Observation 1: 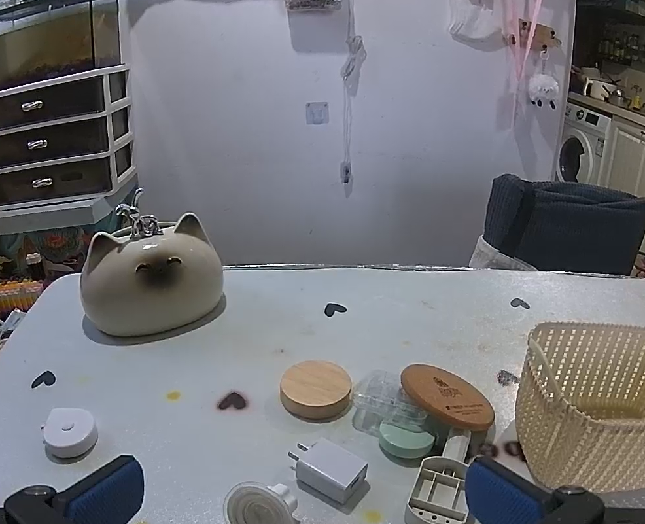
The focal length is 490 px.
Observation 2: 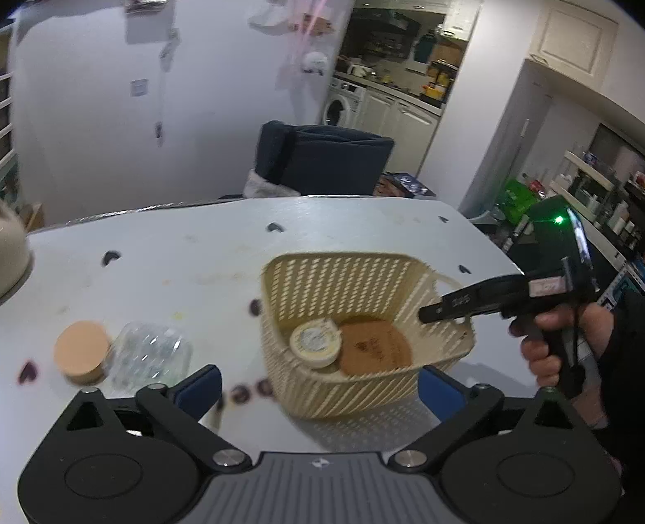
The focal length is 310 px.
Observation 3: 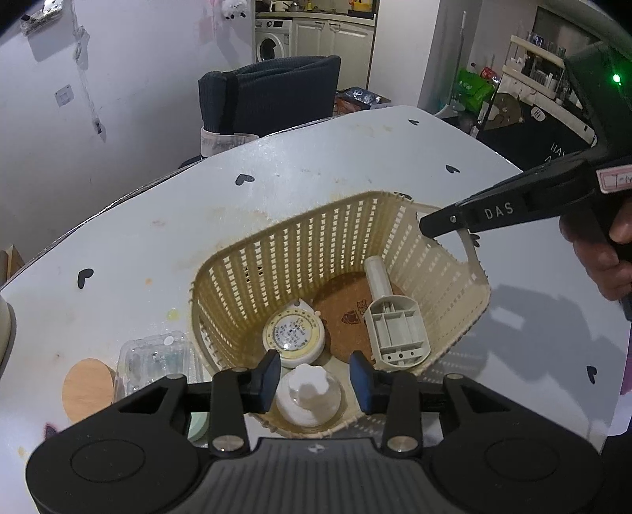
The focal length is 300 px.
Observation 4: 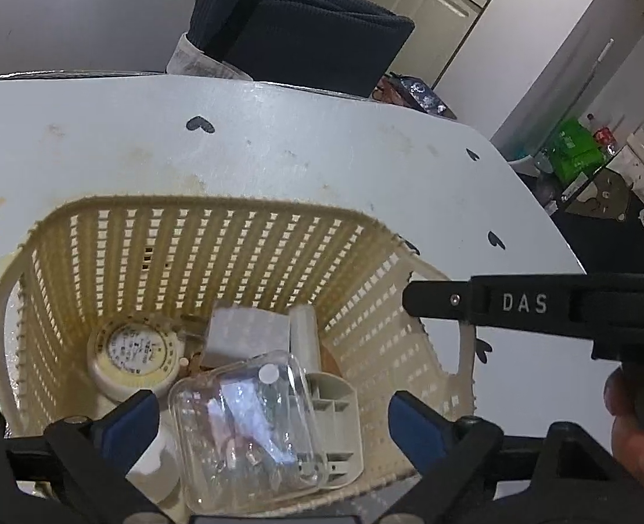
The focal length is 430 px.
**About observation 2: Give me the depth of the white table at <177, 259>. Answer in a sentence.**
From the lens, the white table at <177, 259> is about 37.9 cm away.

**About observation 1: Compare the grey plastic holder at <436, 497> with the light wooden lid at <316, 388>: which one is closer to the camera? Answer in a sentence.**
Depth-wise, of the grey plastic holder at <436, 497> and the light wooden lid at <316, 388>, the nearer is the grey plastic holder.

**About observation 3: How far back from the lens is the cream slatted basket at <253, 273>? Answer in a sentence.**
The cream slatted basket at <253, 273> appears at a camera distance of 21.9 cm.

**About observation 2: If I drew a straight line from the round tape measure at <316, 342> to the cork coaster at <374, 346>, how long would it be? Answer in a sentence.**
The distance from the round tape measure at <316, 342> to the cork coaster at <374, 346> is 7.5 cm.

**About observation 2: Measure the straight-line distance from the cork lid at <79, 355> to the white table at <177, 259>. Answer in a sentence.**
distance from the cork lid at <79, 355> to the white table at <177, 259> is roughly 18.9 cm

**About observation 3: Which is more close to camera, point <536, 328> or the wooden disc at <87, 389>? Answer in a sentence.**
Of point <536, 328> and the wooden disc at <87, 389>, the camera is closer to the wooden disc at <87, 389>.

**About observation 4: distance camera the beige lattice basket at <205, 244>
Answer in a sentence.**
The distance between the lens and the beige lattice basket at <205, 244> is 20.9 cm.

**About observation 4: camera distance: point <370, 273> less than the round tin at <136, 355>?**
Nope.

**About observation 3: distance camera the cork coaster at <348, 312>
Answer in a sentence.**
The range from the camera to the cork coaster at <348, 312> is 26.7 cm.

